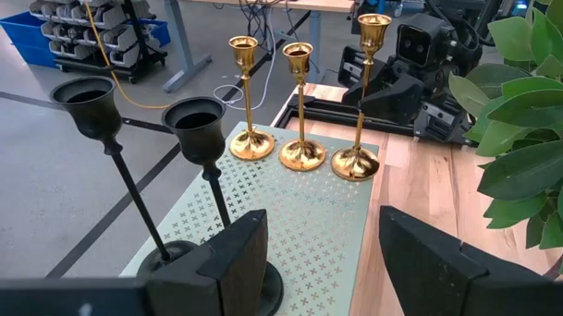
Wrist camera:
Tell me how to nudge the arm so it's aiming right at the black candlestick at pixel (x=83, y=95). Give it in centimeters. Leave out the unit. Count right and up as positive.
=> [-13.0, +3.7]
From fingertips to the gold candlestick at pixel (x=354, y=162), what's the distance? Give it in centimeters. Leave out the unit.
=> 30.0
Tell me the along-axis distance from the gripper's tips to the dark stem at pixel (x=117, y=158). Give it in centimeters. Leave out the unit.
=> 9.1
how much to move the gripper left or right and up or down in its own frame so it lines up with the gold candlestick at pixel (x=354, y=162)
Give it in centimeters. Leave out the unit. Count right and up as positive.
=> [+6.4, -7.3]
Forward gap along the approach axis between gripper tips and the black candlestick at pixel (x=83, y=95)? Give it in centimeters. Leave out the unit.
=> 7.3
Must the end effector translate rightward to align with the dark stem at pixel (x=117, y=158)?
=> no
